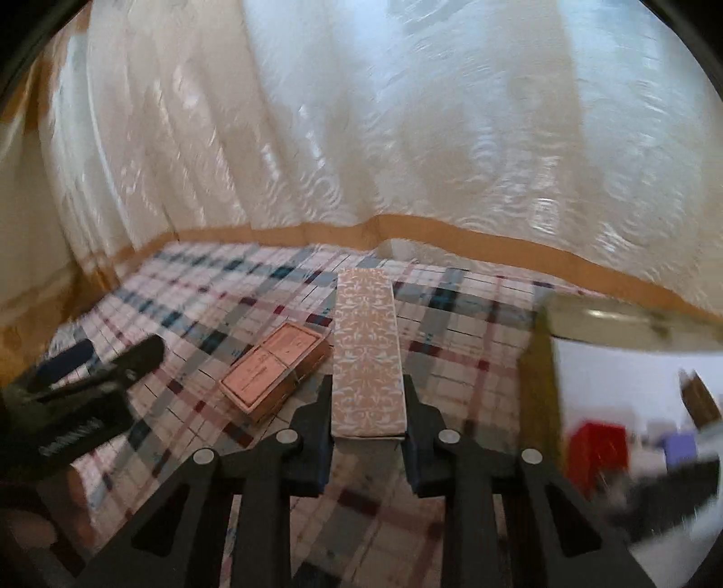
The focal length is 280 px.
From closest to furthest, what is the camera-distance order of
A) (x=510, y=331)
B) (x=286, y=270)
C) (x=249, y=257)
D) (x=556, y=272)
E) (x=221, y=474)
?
(x=221, y=474)
(x=510, y=331)
(x=556, y=272)
(x=286, y=270)
(x=249, y=257)

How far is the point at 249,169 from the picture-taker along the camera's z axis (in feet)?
0.880

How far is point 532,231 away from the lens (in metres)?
0.201

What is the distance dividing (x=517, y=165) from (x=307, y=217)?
0.703ft

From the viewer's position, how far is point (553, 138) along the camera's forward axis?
135 mm

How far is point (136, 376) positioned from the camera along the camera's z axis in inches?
3.97

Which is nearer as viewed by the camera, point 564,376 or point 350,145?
point 564,376

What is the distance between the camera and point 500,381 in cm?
15.7

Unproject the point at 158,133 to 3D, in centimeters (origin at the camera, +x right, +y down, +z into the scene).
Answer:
(-30.9, -26.8, 26.3)

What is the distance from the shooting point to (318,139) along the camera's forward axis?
213mm

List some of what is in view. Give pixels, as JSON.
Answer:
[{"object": "cream lace curtain", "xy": [362, 136]}, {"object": "red block", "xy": [596, 452]}]

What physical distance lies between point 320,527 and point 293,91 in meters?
0.305

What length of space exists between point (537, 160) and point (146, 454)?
1.181ft

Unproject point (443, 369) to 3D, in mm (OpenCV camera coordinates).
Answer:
(51, 37, 171)

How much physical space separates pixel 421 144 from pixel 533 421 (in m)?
0.224

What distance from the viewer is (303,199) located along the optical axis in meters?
0.268

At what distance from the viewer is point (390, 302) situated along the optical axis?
11.7 centimetres

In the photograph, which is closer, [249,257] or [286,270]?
[286,270]
